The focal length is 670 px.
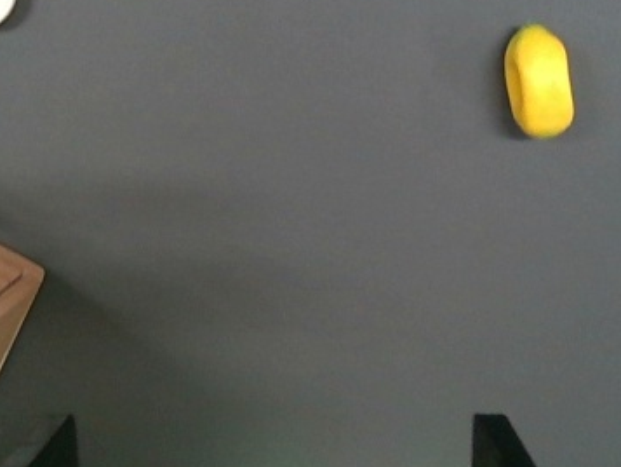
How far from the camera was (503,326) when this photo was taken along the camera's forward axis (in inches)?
24.01

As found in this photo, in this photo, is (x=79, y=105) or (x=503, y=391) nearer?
(x=79, y=105)

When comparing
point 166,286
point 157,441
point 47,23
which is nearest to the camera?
point 47,23

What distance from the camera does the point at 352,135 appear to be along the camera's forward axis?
55.3 cm

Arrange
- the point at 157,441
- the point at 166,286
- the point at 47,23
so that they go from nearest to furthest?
the point at 47,23 → the point at 166,286 → the point at 157,441

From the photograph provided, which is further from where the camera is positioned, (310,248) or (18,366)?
(18,366)

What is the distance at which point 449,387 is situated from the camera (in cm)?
63.5

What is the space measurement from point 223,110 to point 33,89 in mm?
160

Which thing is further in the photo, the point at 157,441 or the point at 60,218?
the point at 157,441

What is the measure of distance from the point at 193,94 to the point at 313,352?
10.17 inches

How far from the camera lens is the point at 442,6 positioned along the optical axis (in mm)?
513

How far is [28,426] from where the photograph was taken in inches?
26.52

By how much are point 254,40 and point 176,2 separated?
0.225 ft

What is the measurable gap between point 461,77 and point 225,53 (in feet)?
0.627

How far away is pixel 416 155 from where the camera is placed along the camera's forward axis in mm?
557

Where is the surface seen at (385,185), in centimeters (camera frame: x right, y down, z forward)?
(6.3, -4.1, 56.8)

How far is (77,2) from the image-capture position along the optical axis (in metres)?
0.524

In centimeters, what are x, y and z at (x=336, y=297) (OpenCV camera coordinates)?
(2.3, 5.6, 60.7)

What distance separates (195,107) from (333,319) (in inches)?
8.87

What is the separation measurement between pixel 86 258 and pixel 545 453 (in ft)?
1.548

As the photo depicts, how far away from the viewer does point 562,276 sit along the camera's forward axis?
589 mm

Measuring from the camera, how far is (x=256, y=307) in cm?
61.4

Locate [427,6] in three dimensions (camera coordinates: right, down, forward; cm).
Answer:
(9.1, -17.7, 51.3)
